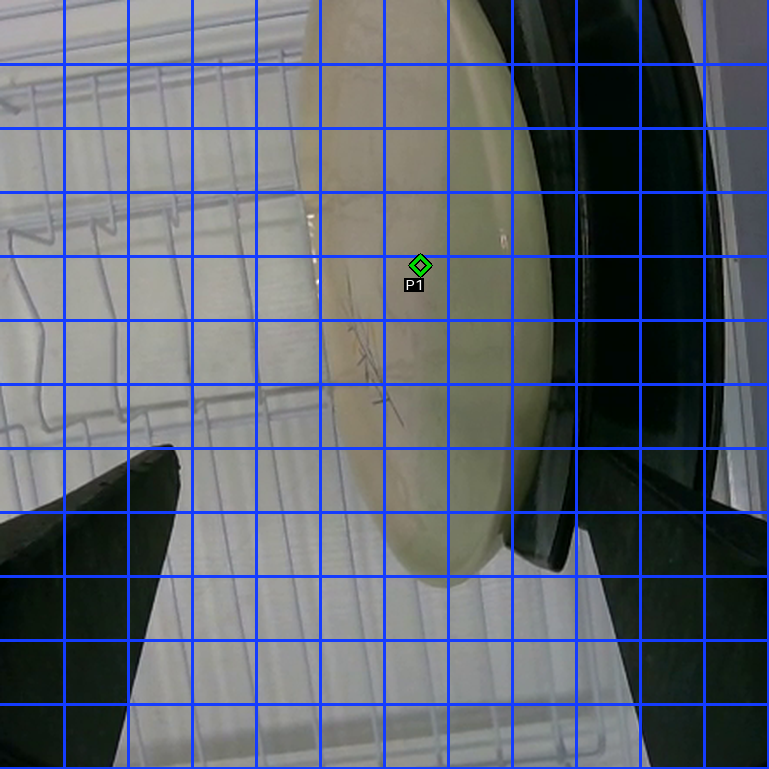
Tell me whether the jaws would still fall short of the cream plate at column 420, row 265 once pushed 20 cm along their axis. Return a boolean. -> False
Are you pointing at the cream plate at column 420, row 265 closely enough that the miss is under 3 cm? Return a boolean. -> True
